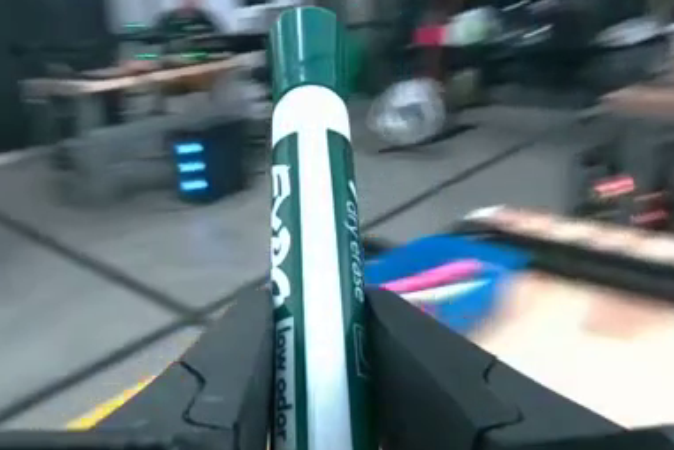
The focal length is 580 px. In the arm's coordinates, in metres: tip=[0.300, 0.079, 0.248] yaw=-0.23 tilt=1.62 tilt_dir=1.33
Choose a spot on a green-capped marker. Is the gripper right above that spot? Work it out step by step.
Green-capped marker: at (308, 231)
Where the gripper would land: (322, 318)
Gap right in the image ~ -0.001 m
Gap up in the image ~ 0.000 m
Image right, in the arm's axes = (cos(yaw), sin(yaw)) = (cos(-0.23), sin(-0.23)) = (0.974, -0.228)
Image up, in the arm's axes = (-sin(yaw), cos(yaw)) = (0.228, 0.974)
Move = gap right * image right + gap up * image up = -0.001 * (0.974, -0.228) + 0.000 * (0.228, 0.974) = (-0.001, 0.000) m
Target = tip + move = (0.300, 0.079) + (-0.001, 0.000) = (0.299, 0.079) m
Distance to move = sqrt((-0.001)**2 + 0.000**2) = 0.001 m
Lined up (within 0.02 m)? 0.001 < 0.02, so yes
